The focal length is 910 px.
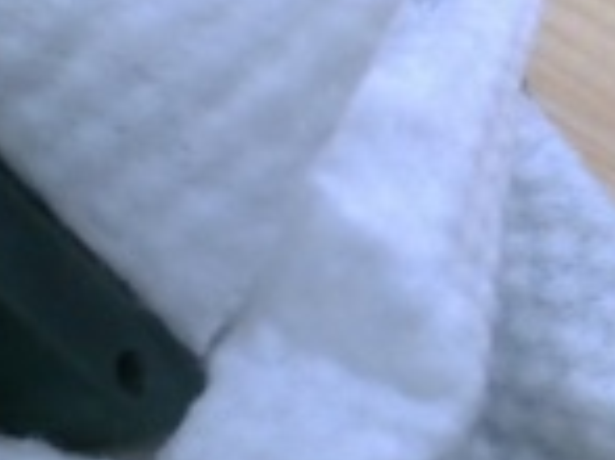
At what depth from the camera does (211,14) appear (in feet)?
0.178

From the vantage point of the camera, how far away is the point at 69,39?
1.96 inches

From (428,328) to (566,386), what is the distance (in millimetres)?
25

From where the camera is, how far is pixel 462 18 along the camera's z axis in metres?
0.083

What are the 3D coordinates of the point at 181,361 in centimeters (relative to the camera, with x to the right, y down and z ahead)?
(-0.8, 0.8, 5.5)

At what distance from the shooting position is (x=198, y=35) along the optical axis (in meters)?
0.053

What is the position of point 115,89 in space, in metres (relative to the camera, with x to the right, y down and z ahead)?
(-0.011, -0.008, 0.051)

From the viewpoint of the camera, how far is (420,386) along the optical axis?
0.170 ft

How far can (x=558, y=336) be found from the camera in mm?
76

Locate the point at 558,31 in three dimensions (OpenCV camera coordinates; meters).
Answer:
(0.038, -0.030, 0.150)

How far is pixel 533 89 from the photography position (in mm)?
143

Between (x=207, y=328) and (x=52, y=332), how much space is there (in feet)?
0.033

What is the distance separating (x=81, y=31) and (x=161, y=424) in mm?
23

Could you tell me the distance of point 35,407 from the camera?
0.169ft

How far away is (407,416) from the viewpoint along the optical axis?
0.051m
